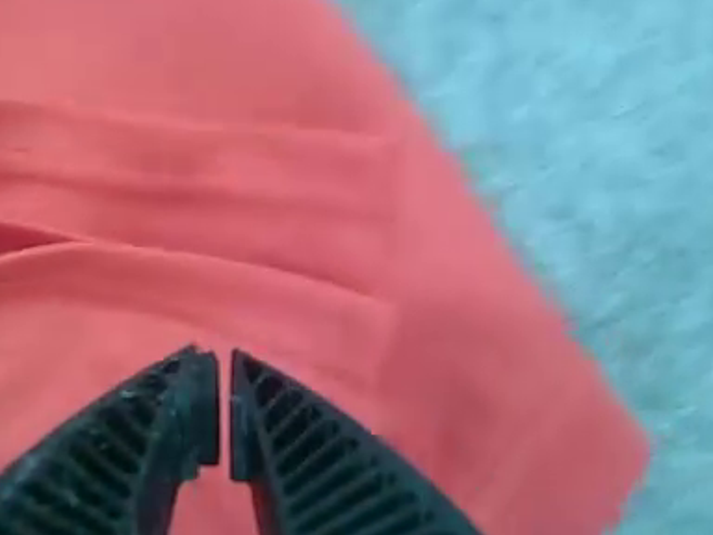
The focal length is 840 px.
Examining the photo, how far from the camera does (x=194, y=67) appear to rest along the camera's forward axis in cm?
17.2

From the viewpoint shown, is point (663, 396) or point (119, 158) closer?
point (119, 158)

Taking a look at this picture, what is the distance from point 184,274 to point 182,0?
56mm

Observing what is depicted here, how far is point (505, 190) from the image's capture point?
19.9cm

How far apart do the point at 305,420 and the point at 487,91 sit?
4.05 inches

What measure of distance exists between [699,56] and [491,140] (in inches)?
2.08

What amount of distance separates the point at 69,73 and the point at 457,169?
8.6cm

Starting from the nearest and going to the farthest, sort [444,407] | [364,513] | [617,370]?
[364,513] < [444,407] < [617,370]

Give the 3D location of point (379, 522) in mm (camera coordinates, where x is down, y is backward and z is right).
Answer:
(29, -96, 3)

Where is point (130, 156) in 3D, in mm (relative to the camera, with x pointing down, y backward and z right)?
(-22, -167, -45)

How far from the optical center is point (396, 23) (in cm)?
18.4

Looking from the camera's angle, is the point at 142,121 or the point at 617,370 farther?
the point at 617,370

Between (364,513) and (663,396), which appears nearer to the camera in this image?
(364,513)

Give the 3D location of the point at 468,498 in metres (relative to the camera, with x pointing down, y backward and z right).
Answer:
(0.051, -0.189, 0.024)

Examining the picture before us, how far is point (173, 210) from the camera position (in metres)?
0.171

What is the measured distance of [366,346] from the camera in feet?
0.600

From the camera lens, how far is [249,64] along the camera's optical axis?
17.5cm

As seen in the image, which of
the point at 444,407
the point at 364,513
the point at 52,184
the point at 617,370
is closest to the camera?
the point at 364,513

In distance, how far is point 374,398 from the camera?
0.186 m

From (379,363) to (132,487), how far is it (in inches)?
3.56

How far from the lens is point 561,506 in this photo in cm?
18.8

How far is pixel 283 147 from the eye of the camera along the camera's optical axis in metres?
0.172

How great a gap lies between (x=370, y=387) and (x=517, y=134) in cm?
6.7
